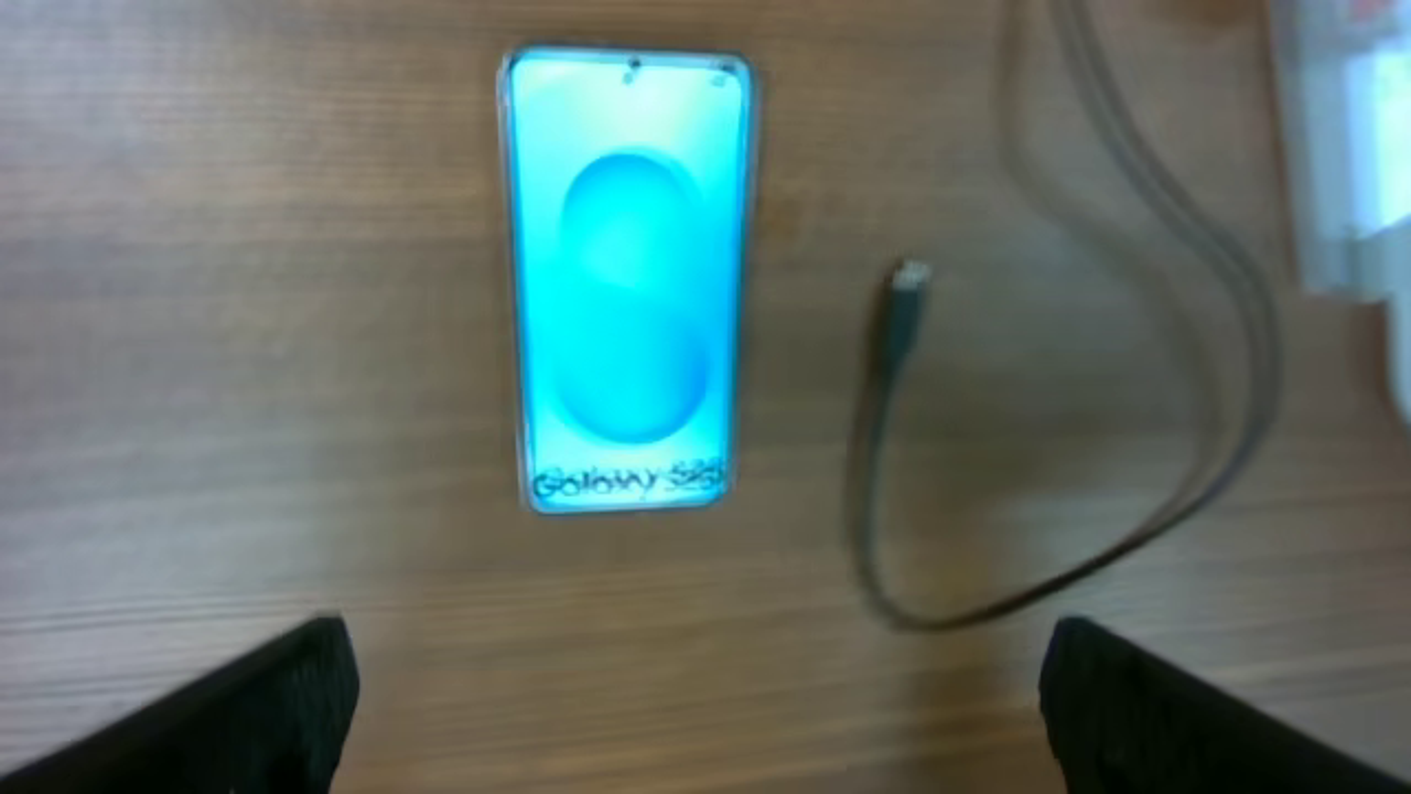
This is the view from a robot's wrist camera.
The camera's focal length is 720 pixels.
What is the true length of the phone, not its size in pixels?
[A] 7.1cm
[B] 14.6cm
[B] 14.6cm
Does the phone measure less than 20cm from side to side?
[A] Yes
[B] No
[A] Yes
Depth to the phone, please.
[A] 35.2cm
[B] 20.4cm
[B] 20.4cm
